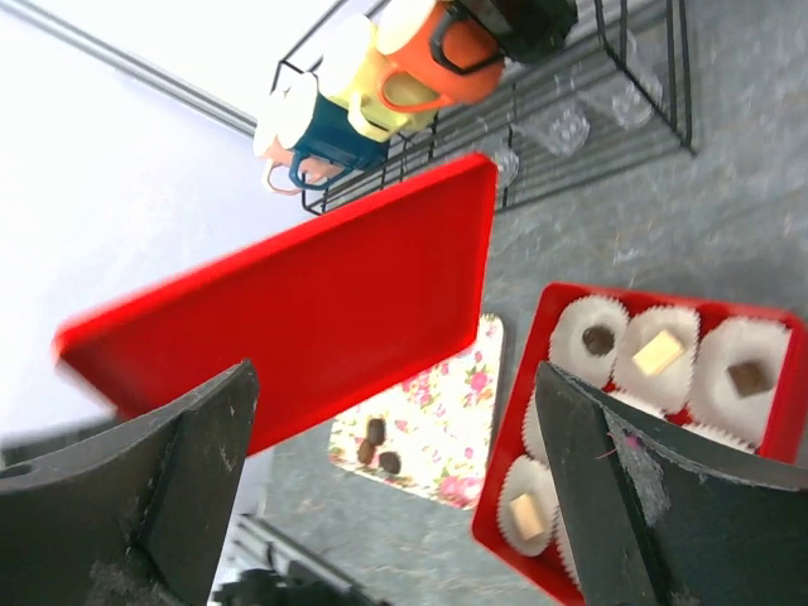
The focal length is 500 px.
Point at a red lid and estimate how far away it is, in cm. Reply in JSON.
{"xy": [346, 303], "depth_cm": 30.4}
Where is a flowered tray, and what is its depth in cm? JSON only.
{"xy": [436, 413], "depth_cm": 60.2}
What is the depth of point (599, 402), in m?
0.107
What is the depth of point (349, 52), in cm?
47.2
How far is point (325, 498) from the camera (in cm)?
73.2
